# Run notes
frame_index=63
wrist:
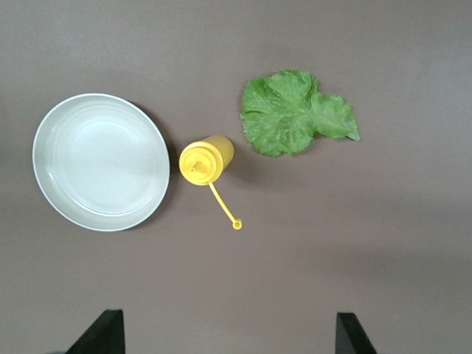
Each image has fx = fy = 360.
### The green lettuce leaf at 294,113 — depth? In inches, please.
The green lettuce leaf at 294,113 sits 19.6 inches from the camera.

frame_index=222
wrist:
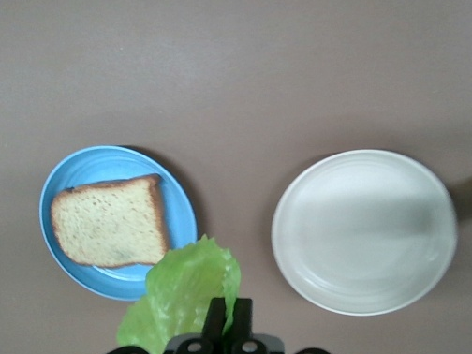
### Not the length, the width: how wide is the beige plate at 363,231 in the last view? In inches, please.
The beige plate at 363,231 in the last view has a width of 7.9 inches.

